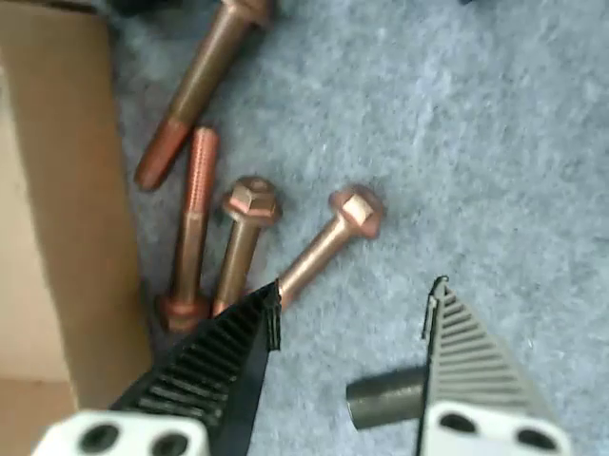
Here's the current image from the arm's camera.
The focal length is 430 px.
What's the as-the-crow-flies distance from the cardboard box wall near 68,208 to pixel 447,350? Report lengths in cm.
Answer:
About 10.9cm.
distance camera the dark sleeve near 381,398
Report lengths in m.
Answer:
I'd say 0.165m.
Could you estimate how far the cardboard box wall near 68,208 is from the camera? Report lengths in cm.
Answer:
Approximately 12.4cm.
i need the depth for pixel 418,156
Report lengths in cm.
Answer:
Around 14.1cm.
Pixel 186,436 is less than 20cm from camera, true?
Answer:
yes
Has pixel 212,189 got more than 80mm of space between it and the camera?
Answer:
yes
